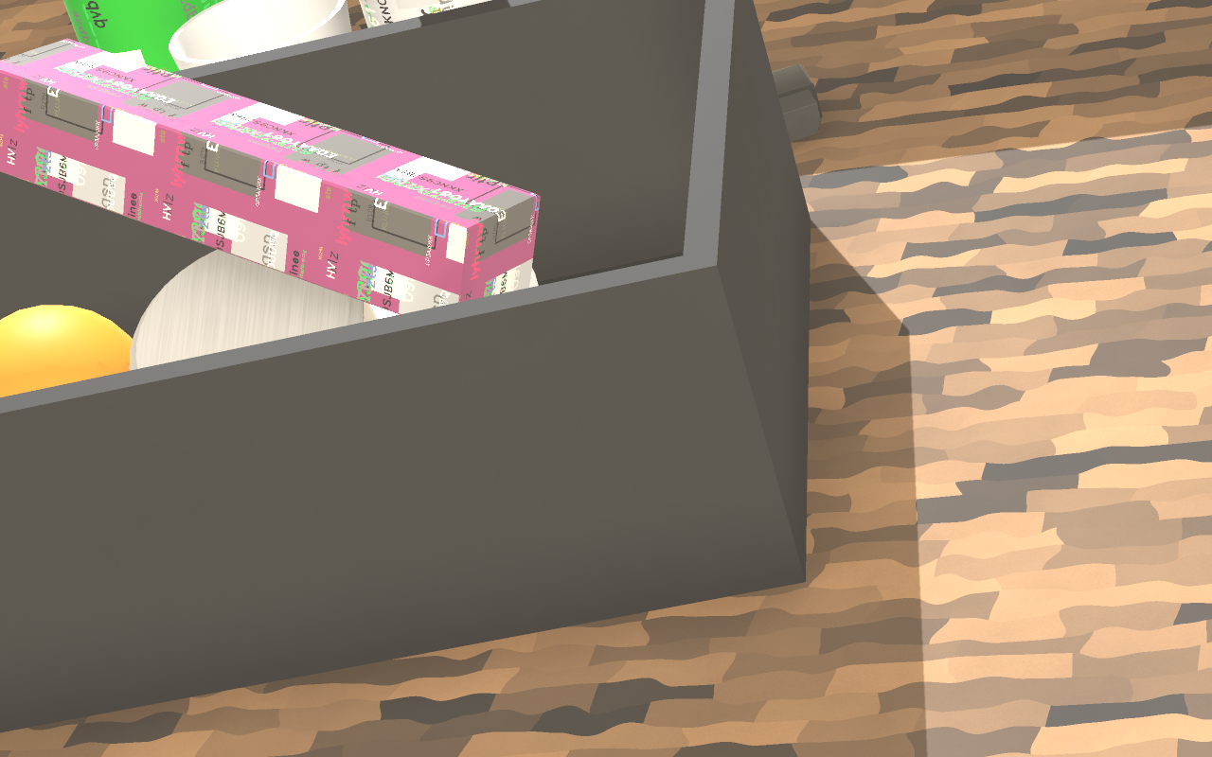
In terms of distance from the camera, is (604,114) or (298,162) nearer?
(298,162)

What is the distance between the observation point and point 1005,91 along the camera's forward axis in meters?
1.315

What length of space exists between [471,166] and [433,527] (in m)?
0.249

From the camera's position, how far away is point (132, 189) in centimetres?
109.8

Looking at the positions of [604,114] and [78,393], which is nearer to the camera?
[78,393]

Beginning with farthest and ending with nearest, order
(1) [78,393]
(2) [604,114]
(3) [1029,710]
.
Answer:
(2) [604,114]
(1) [78,393]
(3) [1029,710]

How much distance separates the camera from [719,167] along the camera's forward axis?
104.0 cm

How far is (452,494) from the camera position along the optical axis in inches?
40.46

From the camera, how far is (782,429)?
1.055 meters

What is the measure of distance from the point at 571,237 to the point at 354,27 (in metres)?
0.354

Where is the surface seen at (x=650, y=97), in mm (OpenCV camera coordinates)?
(17, -108, 1226)

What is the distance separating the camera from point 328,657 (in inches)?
41.84

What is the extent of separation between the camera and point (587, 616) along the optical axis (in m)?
1.048

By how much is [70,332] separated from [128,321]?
0.115m

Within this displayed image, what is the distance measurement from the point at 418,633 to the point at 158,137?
0.192 m

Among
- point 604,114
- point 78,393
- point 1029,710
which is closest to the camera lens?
point 1029,710

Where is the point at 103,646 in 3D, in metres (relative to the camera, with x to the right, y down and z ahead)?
(-0.169, 0.090, 1.066)

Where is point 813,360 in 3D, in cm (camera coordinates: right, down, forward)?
(7.6, -0.7, 116.2)

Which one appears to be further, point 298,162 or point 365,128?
point 365,128

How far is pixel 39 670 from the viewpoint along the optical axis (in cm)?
107.3

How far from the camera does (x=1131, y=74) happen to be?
51.09 inches

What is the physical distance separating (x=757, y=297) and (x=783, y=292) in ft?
0.241

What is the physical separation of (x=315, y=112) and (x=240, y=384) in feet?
0.820
